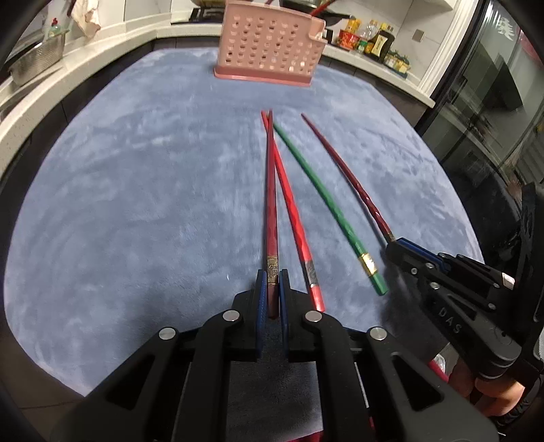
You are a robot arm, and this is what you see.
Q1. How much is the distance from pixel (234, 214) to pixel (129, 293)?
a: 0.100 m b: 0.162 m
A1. a

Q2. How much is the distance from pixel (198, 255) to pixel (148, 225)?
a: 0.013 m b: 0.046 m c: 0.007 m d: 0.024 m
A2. b

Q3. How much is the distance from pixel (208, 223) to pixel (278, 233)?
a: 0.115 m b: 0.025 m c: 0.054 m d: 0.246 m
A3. c

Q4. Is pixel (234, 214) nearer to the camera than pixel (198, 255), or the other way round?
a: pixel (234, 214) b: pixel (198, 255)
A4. b

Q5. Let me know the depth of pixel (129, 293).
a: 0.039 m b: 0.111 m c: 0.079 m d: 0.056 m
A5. b

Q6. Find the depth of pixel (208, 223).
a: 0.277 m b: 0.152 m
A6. b

